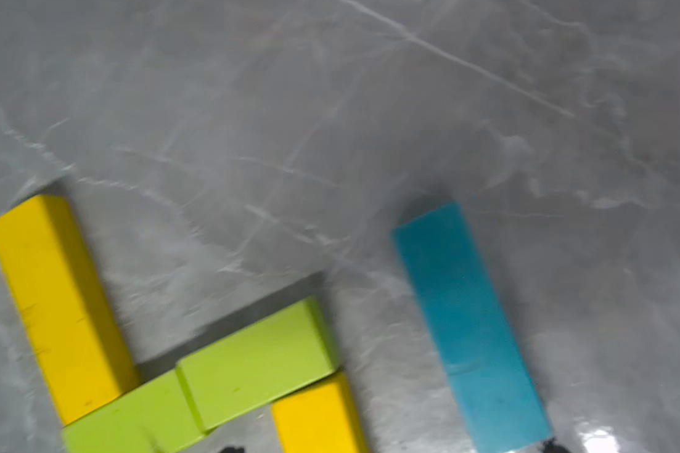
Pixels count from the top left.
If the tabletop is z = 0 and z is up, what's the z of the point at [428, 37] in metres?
0.000
